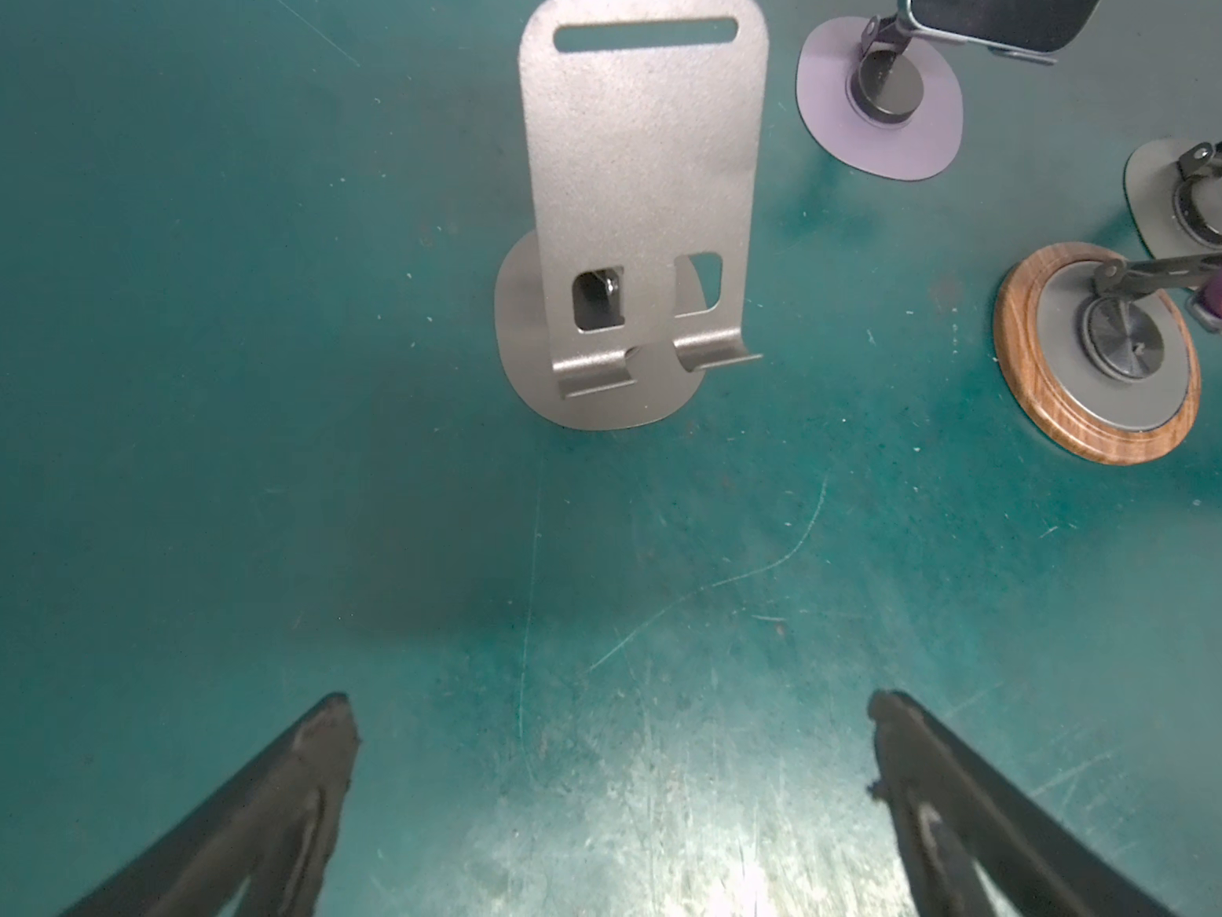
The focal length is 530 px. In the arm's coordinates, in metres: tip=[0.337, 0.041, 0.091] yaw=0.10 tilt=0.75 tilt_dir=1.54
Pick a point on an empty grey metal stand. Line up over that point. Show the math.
Empty grey metal stand: pixel (643, 201)
Going straight down, the gripper lands at: (576, 669)
Gap right in the image ≈ 0.010 m
Gap up in the image ≈ 0.111 m
Image right, in the arm's axes = (cos(yaw), sin(yaw)) = (cos(0.10), sin(0.10)) = (0.995, 0.100)
Image up, in the arm's axes = (-sin(yaw), cos(yaw)) = (-0.100, 0.995)
Move = gap right × image right + gap up × image up = 0.010 × (0.995, 0.100) + 0.111 × (-0.100, 0.995) = (-0.001, 0.111) m
Goal = tip + move = (0.337, 0.041) + (-0.001, 0.111) = (0.336, 0.152) m
Length of the move = √((-0.001)² + 0.111²) = 0.111 m
Already lined up (within 0.02 m)? 0.111 ≥ 0.02, so no
